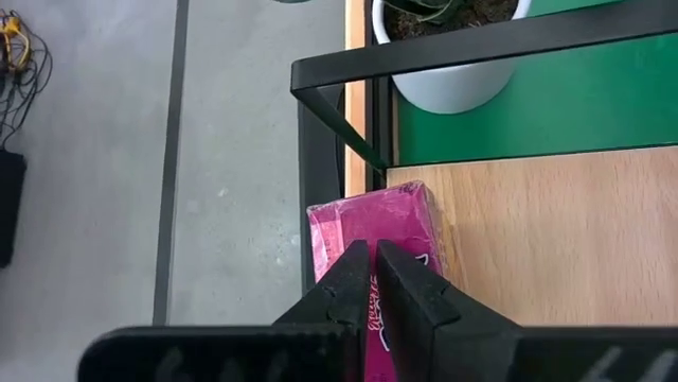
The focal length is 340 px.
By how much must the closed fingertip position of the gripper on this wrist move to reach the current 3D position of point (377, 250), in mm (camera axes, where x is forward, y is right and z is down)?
(-9, 0, -2)

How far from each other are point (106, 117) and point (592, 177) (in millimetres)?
1969

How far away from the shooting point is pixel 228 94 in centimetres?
140.9

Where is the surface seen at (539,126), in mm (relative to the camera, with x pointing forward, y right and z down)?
(249, 144, -49)

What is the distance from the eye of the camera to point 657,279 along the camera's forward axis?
0.178m

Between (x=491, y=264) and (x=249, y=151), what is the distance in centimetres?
123.0

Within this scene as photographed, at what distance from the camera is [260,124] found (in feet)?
4.375

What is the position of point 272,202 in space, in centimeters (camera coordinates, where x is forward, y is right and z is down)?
(126.3, -25.4, 2.9)

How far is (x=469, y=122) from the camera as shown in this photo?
0.265 metres

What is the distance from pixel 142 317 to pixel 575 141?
1607mm

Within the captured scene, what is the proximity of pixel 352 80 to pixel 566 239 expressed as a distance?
164 mm

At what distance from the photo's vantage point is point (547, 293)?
0.636 ft

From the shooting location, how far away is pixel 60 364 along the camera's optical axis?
4.941 ft

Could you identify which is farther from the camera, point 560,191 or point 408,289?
point 560,191

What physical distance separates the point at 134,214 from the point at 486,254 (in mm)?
1625

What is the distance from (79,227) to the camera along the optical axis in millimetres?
1591

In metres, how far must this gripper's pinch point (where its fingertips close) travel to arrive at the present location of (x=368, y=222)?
0.011

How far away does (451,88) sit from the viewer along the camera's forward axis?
0.751 ft

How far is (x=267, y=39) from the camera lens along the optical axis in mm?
1383

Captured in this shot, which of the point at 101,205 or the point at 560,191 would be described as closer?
the point at 560,191

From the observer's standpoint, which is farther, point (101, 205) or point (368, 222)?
point (101, 205)

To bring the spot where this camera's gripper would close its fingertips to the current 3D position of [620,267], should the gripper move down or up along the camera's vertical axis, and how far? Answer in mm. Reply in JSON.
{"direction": "down", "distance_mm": 21}

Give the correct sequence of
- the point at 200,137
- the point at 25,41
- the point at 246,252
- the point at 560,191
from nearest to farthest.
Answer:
the point at 560,191
the point at 246,252
the point at 200,137
the point at 25,41

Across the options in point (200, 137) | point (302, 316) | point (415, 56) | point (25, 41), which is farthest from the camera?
point (25, 41)

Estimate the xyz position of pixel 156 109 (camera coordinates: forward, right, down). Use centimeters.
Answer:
(153.4, -83.6, -37.9)

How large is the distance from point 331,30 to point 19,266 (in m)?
1.887

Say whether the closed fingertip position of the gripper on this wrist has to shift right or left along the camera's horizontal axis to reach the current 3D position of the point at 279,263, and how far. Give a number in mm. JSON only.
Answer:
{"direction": "left", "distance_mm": 233}
